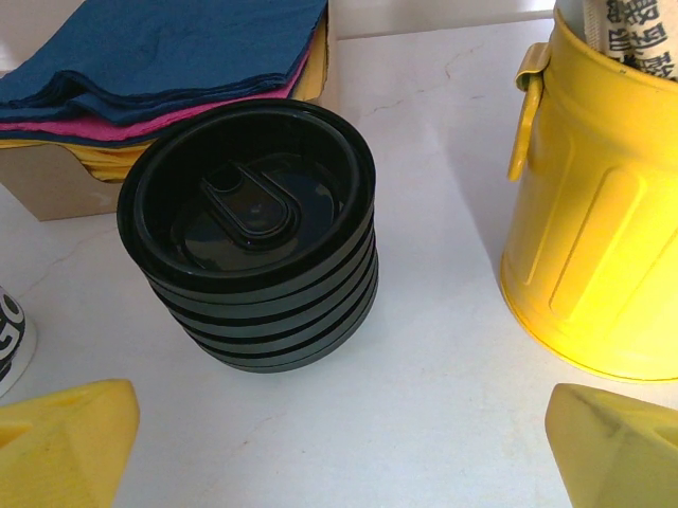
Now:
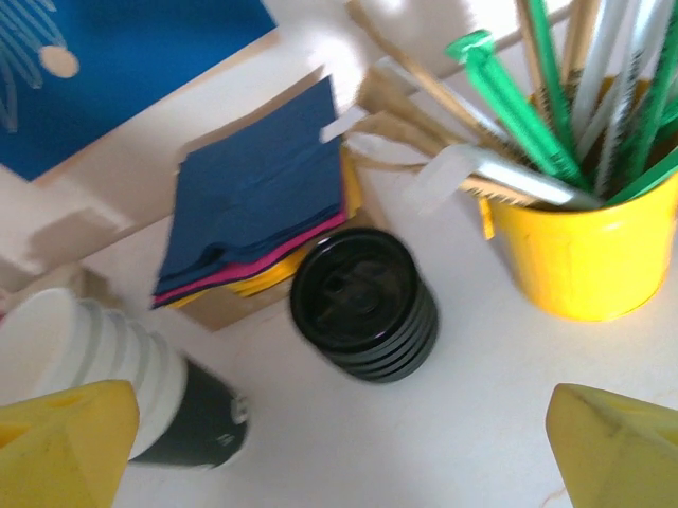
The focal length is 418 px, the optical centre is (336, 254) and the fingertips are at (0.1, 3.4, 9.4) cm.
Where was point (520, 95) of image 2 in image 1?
out of view
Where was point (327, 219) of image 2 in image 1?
[260, 92]
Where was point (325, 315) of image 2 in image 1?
[189, 224]
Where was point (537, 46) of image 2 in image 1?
out of view
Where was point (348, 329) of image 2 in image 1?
[214, 253]
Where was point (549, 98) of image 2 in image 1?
out of view
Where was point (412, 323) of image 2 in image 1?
[330, 277]
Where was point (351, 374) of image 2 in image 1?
[188, 331]
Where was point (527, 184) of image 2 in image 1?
out of view
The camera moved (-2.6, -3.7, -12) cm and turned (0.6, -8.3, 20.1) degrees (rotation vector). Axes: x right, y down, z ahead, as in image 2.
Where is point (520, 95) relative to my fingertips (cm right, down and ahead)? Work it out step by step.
In image 1: out of view, so can't triangulate
Estimated depth ≈ 16.1 cm
Right of the camera = (x − centre x) × depth / focal length = (520 − 336) × 16.1 / 418 = 7.1 cm
Down from the camera = (y − centre y) × depth / focal length = (95 − 254) × 16.1 / 418 = -6.1 cm
Offset = (right, down, depth) − fingertips = (7.1, -6.1, 16.1) − (0.1, 3.4, 9.4) = (7.0, -9.5, 6.7) cm
Between the fingers? no
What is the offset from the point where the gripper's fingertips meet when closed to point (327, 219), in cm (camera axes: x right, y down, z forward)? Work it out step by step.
In image 1: (260, 92)
Lens distortion: small
With the camera's turn undone = (260, 92) rotated by (-0.6, 8.3, -20.1) degrees = (272, 125)
Shift in y = 125 − 219 = -94 px
Pixels from centre = 125 − 254 = -129 px
Depth = (focal length × move down − pixels from centre × move ahead) / shift = (418 × (-3.7) − (-129) × (-12)) / (-94) = (-1546.6 − 1548) / (-94) = -3094.6 / (-94) = 32.9 cm
Right of the camera = (x − centre x) × depth / focal length = (327 − 336) × 32.9 / 418 = -0.7 cm
Down from the camera = (y − centre y) × depth / focal length = (219 − 254) × 32.9 / 418 = -2.8 cm
Offset = (right, down, depth) − fingertips = (-0.7, -2.8, 32.9) − (0.1, 3.4, 9.4) = (-0.8, -6.2, 23.5) cm
Between the fingers? no
